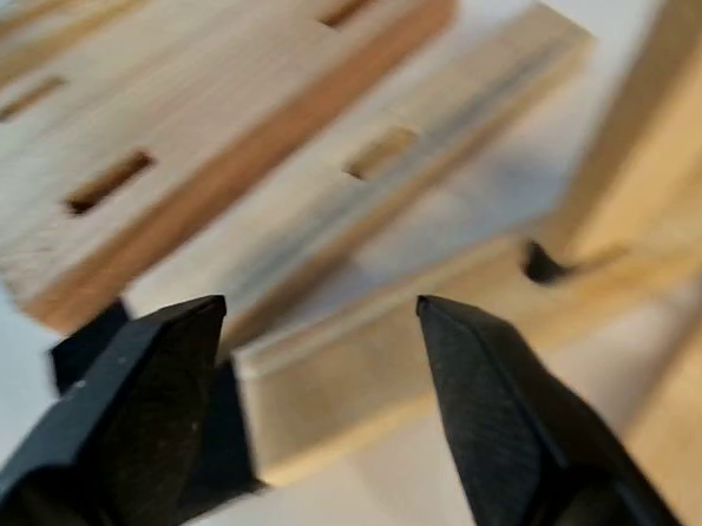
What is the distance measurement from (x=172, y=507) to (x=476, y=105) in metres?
0.167

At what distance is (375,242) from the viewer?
0.141 meters

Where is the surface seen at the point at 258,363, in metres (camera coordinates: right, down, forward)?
(-0.029, 0.032, 0.111)

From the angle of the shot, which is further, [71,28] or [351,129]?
[71,28]

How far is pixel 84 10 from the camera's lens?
215 millimetres

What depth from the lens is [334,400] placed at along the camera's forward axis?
0.102 metres

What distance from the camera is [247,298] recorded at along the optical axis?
118 mm

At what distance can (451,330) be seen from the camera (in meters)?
0.079

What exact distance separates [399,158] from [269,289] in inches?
2.85

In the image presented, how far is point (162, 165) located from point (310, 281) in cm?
7.5

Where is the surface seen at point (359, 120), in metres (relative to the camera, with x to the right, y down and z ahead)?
(0.003, -0.061, 0.159)

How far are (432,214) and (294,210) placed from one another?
0.179 feet

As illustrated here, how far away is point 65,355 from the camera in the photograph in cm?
12.1

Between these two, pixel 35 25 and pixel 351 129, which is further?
pixel 35 25

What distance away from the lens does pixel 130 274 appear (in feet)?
0.436

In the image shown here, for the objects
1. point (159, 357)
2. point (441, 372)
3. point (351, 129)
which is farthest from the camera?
point (351, 129)

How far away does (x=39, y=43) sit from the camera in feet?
0.663

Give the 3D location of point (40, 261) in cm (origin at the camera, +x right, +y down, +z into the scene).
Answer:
(-10.9, -0.1, 12.1)

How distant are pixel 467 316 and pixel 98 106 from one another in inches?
7.30

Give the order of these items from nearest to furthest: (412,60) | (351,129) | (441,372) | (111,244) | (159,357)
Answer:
1. (159,357)
2. (441,372)
3. (111,244)
4. (351,129)
5. (412,60)

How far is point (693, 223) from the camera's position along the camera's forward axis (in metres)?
0.124

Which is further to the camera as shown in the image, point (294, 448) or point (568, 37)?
point (568, 37)

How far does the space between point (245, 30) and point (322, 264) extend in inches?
5.42
